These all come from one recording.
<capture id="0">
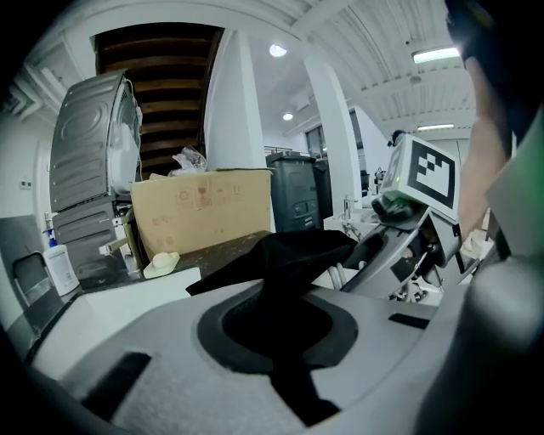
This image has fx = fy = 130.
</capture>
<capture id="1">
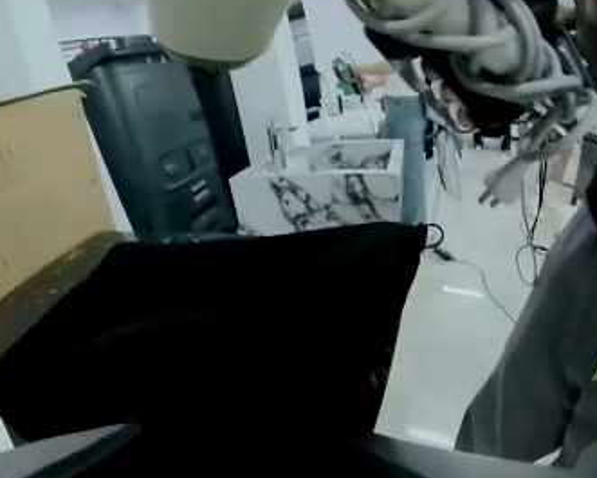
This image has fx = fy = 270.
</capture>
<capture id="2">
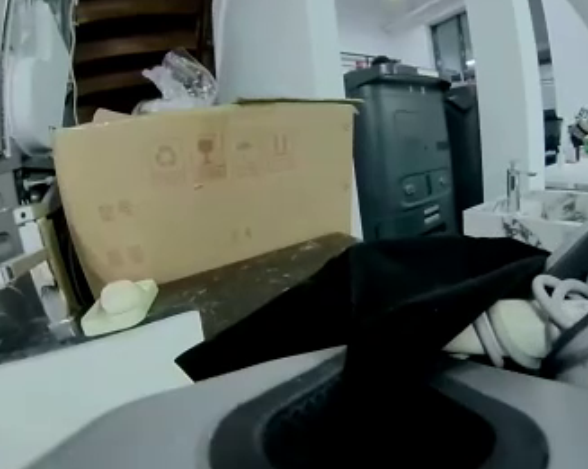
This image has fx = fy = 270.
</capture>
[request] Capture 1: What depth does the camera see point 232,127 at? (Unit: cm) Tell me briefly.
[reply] About 137.5 cm from the camera.
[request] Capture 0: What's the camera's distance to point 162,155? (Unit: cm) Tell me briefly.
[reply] 157.1 cm.
